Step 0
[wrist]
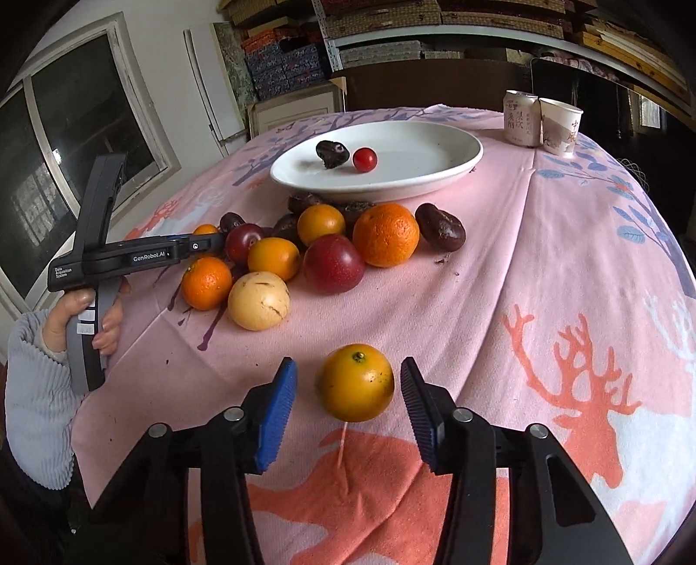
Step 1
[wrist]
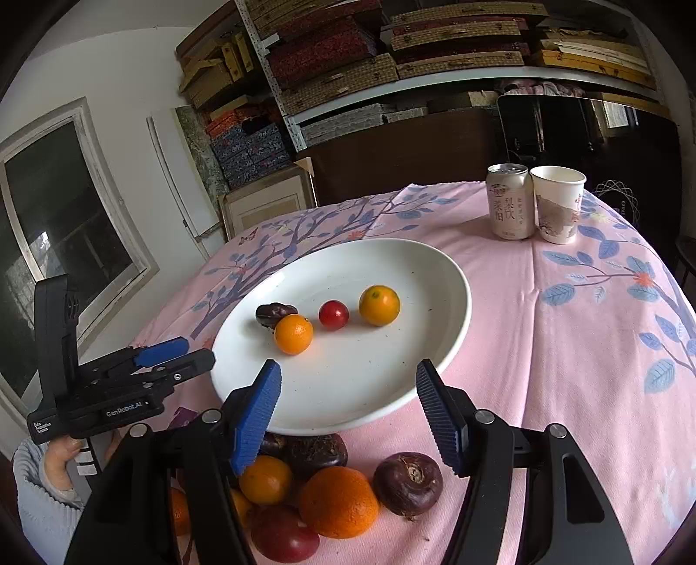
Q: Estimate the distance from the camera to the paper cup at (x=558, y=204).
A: 0.220m
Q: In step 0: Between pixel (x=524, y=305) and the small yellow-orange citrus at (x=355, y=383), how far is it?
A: 0.116m
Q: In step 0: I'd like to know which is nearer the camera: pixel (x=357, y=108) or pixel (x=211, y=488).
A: pixel (x=211, y=488)
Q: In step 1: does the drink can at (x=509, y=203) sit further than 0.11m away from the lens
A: yes
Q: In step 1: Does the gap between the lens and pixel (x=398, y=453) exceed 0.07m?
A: yes
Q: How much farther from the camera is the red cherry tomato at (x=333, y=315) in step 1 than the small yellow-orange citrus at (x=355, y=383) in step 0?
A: 0.145m
